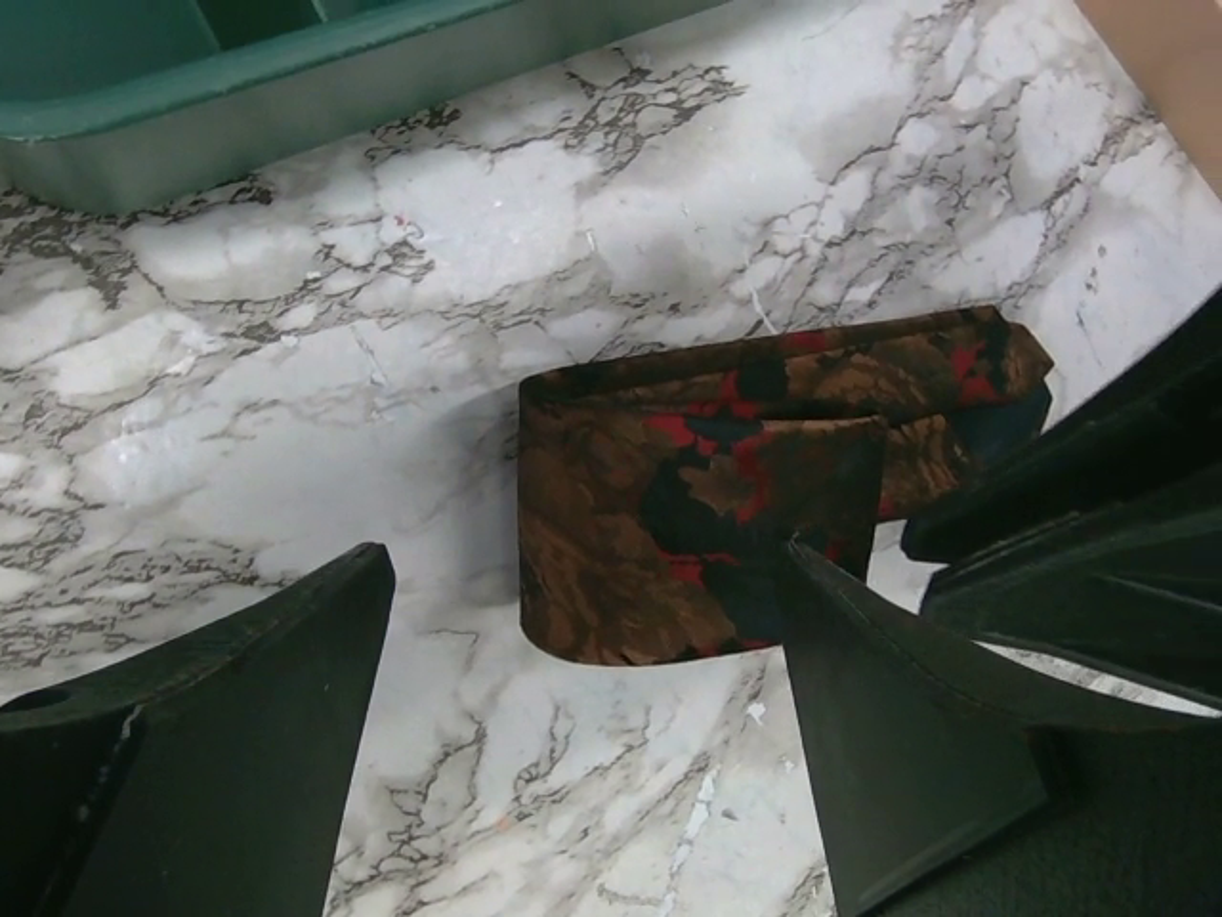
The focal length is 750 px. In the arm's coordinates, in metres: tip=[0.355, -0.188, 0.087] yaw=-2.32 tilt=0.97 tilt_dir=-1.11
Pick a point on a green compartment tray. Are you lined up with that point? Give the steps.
Green compartment tray: pixel (138, 104)
Spot straight below the gripper: (509, 543)
Offset right in the image ≈ -0.075 m
Offset up in the image ≈ 0.067 m
Image right, in the arm's axes = (cos(yaw), sin(yaw)) = (cos(-2.32), sin(-2.32)) = (-0.681, -0.732)
Image up, in the arm's axes = (-sin(yaw), cos(yaw)) = (0.732, -0.681)
Move = offset right × image right + offset up × image up = -0.075 × (-0.681, -0.732) + 0.067 × (0.732, -0.681) = (0.100, 0.009) m
Target = tip + move = (0.355, -0.188) + (0.100, 0.009) = (0.455, -0.179) m
Length of the move = √(0.100² + 0.009²) = 0.100 m
Lined up (within 0.02 m)? 0.100 ≥ 0.02, so no
